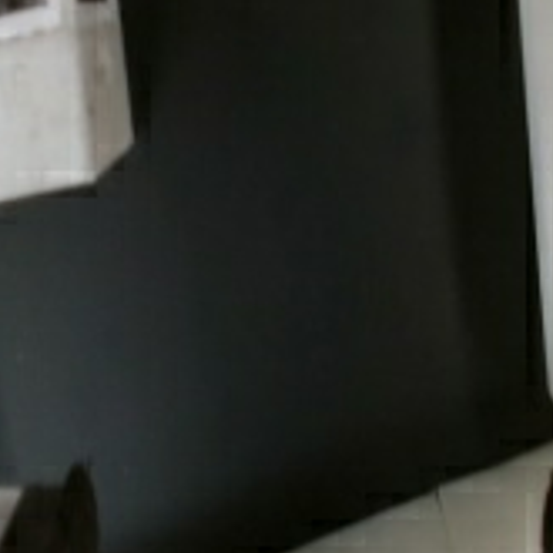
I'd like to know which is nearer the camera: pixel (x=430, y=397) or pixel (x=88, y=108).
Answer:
pixel (x=88, y=108)
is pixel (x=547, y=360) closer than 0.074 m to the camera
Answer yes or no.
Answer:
No
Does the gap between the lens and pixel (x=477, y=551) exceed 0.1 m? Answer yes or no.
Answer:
Yes
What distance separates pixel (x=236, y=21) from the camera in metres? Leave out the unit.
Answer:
0.137
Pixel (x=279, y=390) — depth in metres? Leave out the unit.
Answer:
0.153
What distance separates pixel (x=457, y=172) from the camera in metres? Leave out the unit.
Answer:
0.142
